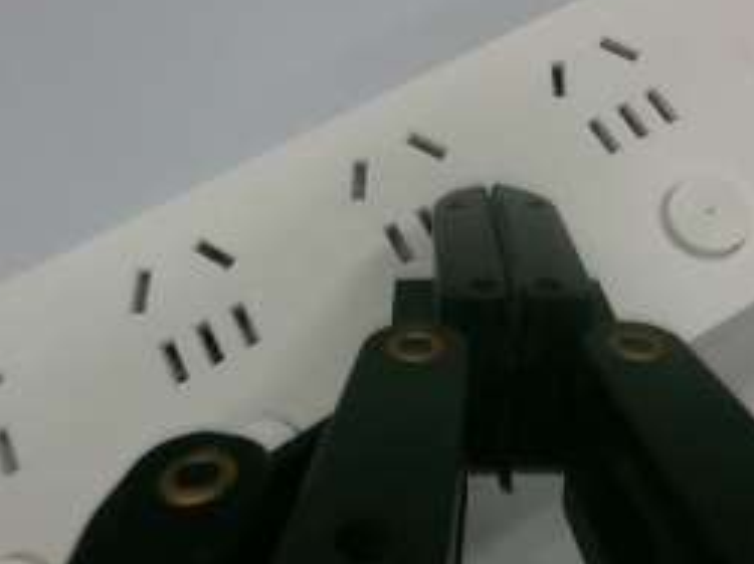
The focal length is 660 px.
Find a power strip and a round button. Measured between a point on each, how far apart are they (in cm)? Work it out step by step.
Power strip: pixel (680, 107), depth ≈ 12.3 cm
Round button: pixel (707, 209), depth ≈ 11.4 cm
Difference across the image ≈ 2.0 cm
Depth difference = 12.3 − 11.4 = 0.9 cm
Total distance = √(difference across the image² + depth difference²) = √(2.0² + 0.9²) = 2.2 cm
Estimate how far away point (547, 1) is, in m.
0.17
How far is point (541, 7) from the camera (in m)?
0.17
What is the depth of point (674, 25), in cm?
12.9
